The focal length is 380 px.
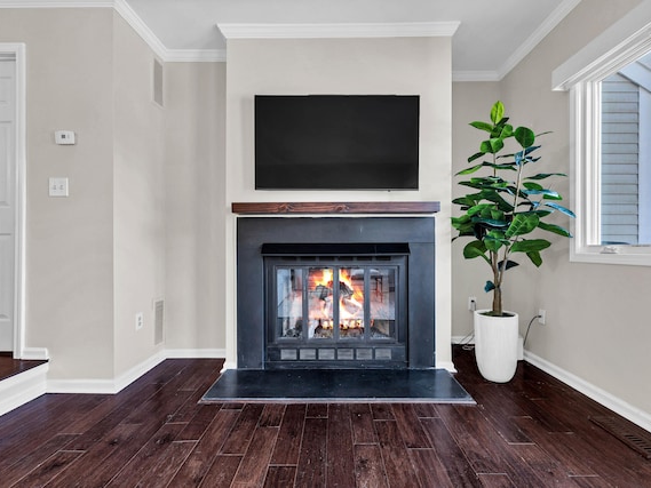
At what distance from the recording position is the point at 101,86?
8.20 ft

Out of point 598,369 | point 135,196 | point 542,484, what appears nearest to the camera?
point 542,484

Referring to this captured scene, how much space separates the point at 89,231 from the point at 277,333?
4.79 feet

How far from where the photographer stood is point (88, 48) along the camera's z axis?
2498 mm

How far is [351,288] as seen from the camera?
288cm

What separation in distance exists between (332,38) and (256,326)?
2.26 metres

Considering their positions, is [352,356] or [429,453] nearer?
[429,453]

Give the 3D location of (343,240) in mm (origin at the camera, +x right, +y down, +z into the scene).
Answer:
(140, -25, 2838)

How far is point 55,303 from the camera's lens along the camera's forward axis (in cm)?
248

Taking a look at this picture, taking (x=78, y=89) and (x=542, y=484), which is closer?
(x=542, y=484)

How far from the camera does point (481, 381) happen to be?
2.62 meters

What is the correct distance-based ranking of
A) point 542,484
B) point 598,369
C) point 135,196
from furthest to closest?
point 135,196 > point 598,369 > point 542,484

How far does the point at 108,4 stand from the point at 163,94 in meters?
0.79

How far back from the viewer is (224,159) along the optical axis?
327 centimetres

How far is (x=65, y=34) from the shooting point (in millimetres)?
2492

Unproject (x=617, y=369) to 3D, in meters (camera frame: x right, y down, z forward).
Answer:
(1.67, 0.72, 2.12)

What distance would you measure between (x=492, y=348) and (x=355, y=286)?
1.04 meters

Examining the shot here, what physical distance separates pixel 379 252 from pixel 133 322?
6.14 ft

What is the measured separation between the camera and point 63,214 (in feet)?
8.16

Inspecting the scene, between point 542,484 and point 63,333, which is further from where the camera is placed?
point 63,333

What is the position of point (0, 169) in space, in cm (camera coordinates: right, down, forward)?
(-219, -50, 256)

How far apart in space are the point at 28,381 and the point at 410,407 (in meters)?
2.33

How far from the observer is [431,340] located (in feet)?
9.19
